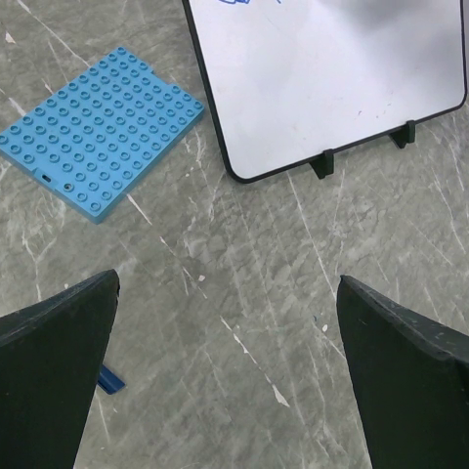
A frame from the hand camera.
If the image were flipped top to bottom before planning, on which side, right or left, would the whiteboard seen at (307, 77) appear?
right
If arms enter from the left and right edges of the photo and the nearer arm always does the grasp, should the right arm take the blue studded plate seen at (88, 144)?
no
